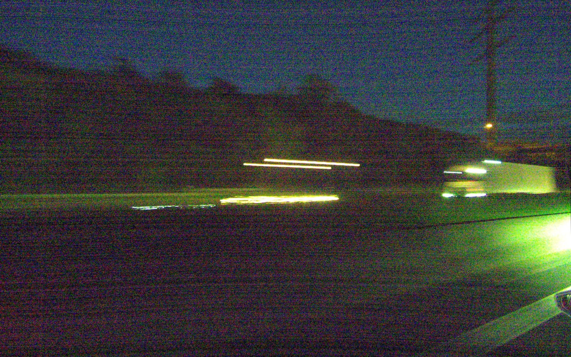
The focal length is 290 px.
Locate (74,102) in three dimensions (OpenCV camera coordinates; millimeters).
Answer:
(-26331, -9208, 36106)

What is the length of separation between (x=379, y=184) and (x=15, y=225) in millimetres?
9739

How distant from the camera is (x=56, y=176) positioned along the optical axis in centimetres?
2061

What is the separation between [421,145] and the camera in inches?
2261

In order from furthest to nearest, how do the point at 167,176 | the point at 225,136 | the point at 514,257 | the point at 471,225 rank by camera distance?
the point at 225,136, the point at 167,176, the point at 514,257, the point at 471,225

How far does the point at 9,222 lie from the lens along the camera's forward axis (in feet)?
8.59

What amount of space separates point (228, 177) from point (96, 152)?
10.1 metres

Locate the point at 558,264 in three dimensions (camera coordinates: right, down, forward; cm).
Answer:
(509, 151, 550)

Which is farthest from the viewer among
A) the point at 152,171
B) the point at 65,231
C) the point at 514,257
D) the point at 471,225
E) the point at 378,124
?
the point at 378,124

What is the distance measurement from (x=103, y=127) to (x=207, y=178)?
11.5 m

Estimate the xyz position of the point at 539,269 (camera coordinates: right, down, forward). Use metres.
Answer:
(4.43, 1.50, 5.16)

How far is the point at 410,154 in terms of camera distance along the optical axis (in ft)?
144

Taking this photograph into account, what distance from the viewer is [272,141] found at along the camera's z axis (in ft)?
96.8

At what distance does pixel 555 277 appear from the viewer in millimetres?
4771

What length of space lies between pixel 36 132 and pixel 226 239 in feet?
92.2

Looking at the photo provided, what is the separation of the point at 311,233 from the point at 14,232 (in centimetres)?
275

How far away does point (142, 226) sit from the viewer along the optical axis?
2737 millimetres

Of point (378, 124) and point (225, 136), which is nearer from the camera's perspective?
point (225, 136)

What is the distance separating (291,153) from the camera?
1198 inches

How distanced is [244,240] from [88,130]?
2346 cm

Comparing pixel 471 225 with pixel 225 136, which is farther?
pixel 225 136

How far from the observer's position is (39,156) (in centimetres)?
1927

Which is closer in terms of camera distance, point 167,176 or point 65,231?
point 65,231
